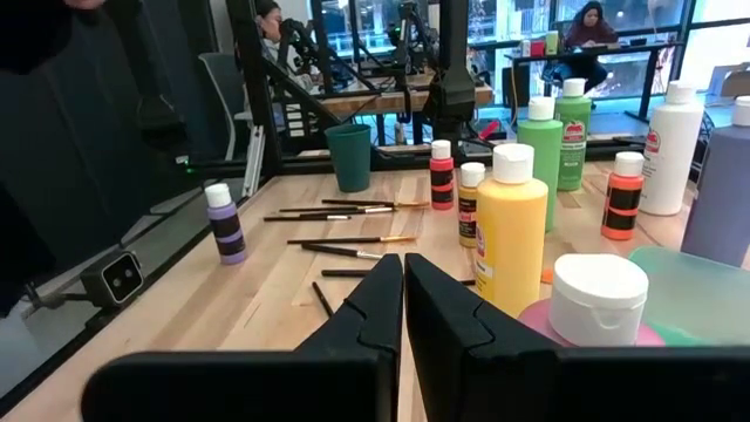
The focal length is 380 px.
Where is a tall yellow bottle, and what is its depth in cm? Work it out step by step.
Position in the image: (511, 195)
Endpoints: (477, 227), (543, 232)
Size in the image = √((543 − 477)² + (232 − 227)²) = 66 px
True size ≈ 4.6 cm
Distance = focal length × true size / size in the image = 380 × 4.6 / 66 = 26.5 cm
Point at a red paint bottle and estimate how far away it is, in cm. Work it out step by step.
Position in the image: (441, 162)
Endpoints: (441, 141), (441, 209)
Size in the image = 209 − 141 = 68 px
True size ≈ 10.1 cm
Distance = focal length × true size / size in the image = 380 × 10.1 / 68 = 56.4 cm
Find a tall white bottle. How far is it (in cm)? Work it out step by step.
Position in the image: (677, 115)
Endpoints: (654, 214), (685, 82)
Size in the image = √((685 − 654)² + (214 − 82)²) = 136 px
True size ≈ 16.3 cm
Distance = focal length × true size / size in the image = 380 × 16.3 / 136 = 45.5 cm
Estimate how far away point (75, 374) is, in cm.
33.1
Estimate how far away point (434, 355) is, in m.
0.078
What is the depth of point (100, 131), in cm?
224.6
